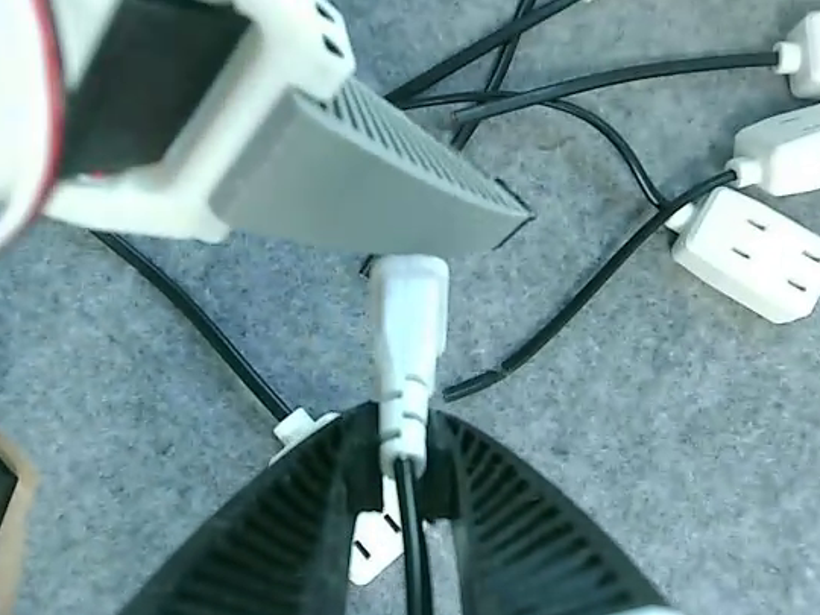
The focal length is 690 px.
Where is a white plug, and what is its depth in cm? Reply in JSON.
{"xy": [761, 258], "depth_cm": 25.0}
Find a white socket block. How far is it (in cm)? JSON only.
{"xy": [814, 148], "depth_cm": 24.9}
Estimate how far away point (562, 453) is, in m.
0.25
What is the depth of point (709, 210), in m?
0.26
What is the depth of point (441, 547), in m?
0.25
